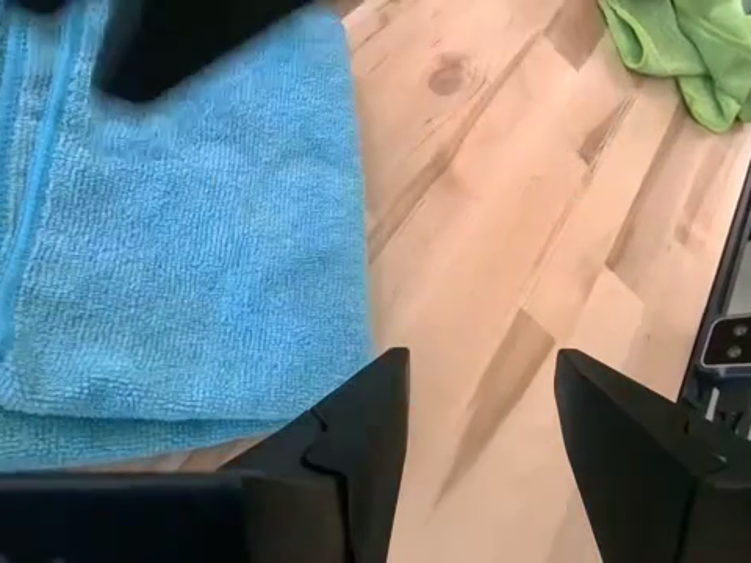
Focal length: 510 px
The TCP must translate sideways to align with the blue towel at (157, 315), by 0.12 m to the left.
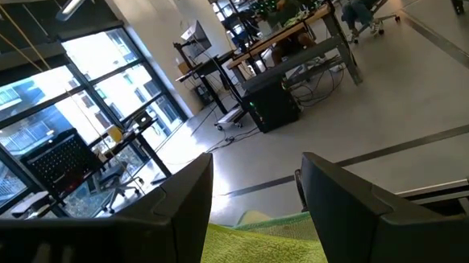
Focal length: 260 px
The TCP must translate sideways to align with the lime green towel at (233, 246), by 0.01 m to the left.
